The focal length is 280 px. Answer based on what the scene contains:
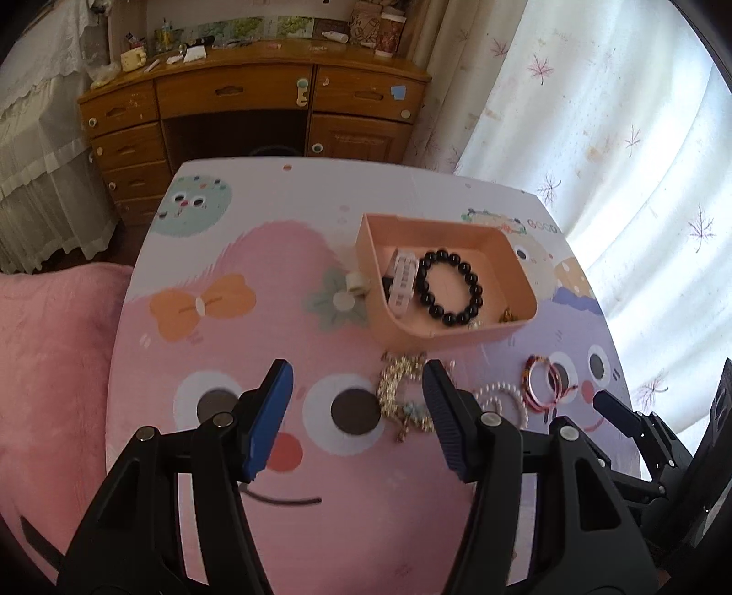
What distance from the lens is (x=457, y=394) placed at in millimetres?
86

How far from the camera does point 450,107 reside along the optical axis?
0.62 m

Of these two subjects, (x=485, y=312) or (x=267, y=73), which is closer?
(x=485, y=312)

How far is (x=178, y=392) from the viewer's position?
0.625 feet

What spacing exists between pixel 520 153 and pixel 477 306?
459 millimetres

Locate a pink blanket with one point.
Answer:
[51, 366]

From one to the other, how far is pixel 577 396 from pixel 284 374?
1.165 ft

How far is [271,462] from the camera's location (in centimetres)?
18.0

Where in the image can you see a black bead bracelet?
(451, 286)

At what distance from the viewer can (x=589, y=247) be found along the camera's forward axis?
37.5 cm

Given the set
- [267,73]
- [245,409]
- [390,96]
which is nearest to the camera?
[245,409]

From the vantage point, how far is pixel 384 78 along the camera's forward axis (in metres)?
0.65

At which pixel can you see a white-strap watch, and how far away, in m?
(403, 279), 0.227 m

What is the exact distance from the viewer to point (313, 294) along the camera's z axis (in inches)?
10.56

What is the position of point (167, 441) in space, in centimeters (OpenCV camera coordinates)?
(-6.0, 4.8, 6.3)

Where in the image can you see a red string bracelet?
(545, 382)

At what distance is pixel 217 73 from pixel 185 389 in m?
0.81

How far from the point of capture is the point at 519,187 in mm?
551

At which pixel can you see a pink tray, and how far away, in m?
(458, 337), 0.229 m

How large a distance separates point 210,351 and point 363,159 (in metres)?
0.86

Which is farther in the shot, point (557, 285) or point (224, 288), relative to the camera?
point (557, 285)

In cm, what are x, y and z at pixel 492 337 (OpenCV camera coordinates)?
(13.5, 5.1, 25.9)

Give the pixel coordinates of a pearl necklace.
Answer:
(503, 398)
